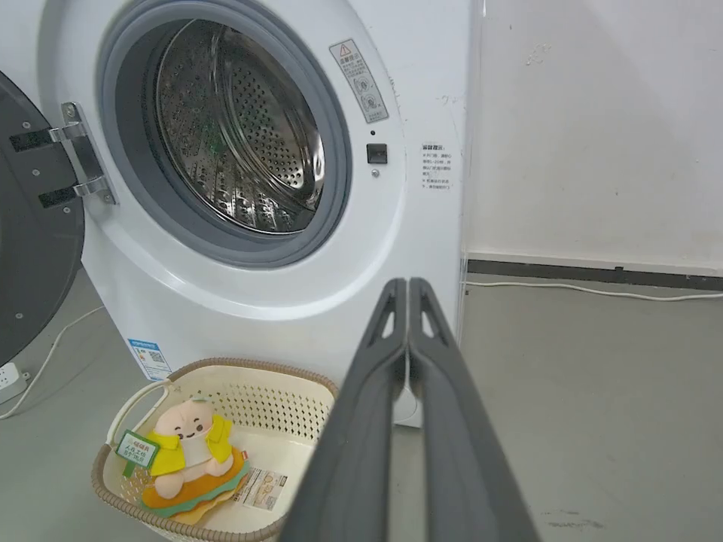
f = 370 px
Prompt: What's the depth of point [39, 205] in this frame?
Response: The depth is 48.8 centimetres.

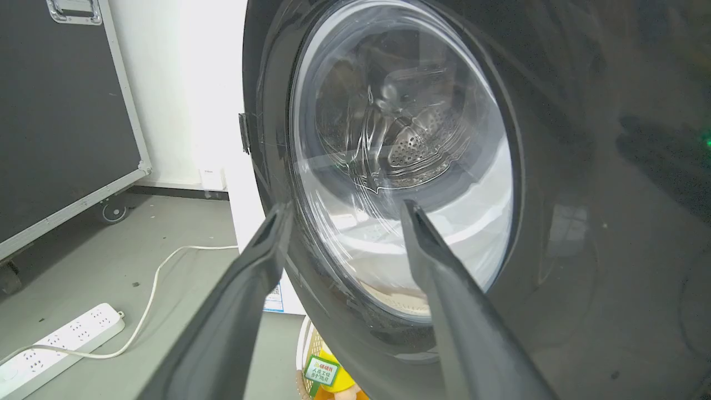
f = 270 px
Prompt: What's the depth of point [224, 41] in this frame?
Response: The depth is 38.4 centimetres.

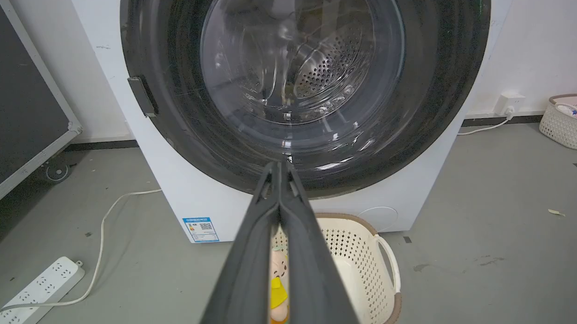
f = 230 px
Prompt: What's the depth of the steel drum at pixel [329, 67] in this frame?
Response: The depth is 38.3 centimetres.

